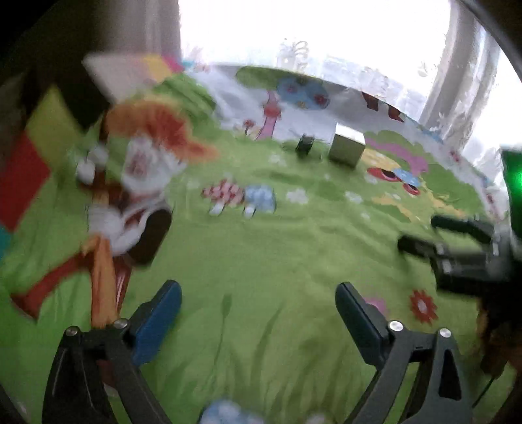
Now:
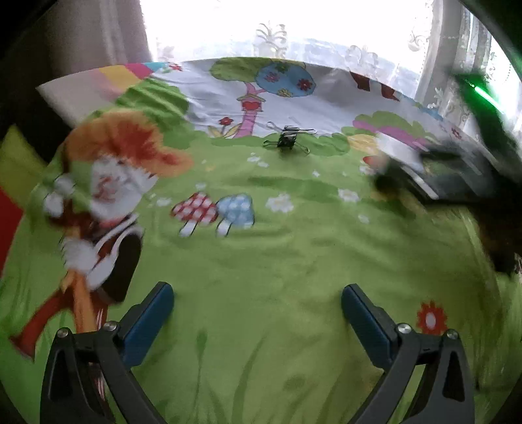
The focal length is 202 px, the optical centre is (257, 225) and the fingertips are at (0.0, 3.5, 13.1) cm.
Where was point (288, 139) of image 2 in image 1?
[305, 146]
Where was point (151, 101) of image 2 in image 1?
[183, 96]
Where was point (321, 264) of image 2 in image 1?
[330, 246]
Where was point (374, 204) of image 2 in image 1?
[374, 207]
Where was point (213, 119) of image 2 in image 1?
[237, 120]
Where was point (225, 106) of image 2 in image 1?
[249, 110]
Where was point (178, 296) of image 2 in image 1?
[206, 264]
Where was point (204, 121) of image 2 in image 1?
[229, 120]
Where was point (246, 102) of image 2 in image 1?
[268, 109]
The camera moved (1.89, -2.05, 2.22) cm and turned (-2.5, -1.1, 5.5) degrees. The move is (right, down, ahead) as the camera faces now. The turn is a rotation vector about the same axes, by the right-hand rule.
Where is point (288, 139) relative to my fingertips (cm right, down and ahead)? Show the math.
In image 1: (305, 146)
Lens distortion: small
Without the rotation = (305, 146) rotated by (2.5, 1.1, -5.5) degrees = (302, 131)
Disparity in x = 302 - 288 = 14 px
Pixels from centre = 302 - 257 = 45 px
Depth = (focal length * move right - pixels from centre * move ahead) / disparity = (202 * 1.89 - 45 * 2.22) / 14 = (381.78 - 99.9) / 14 = 281.88 / 14 = 20.1 cm
Right of the camera ~ 3.4 cm
Down from the camera ~ -9.2 cm
From the fingertips = (right, down, depth) - fingertips = (3.4, -9.2, 20.1) - (0.0, 3.5, 13.1) = (3.4, -12.7, 7.0) cm
If I closed now, would that point be between the fingertips? no
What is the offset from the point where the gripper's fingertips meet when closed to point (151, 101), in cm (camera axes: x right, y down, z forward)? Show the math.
In image 1: (183, 96)
Lens distortion: too large to triangulate
Estimated depth ~ 18.3 cm
Right of the camera ~ -12.5 cm
Down from the camera ~ -14.7 cm
From the fingertips = (right, down, depth) - fingertips = (-12.5, -14.7, 18.3) - (0.0, 3.5, 13.1) = (-12.5, -18.2, 5.2) cm
If I closed now, would that point be between the fingertips? no
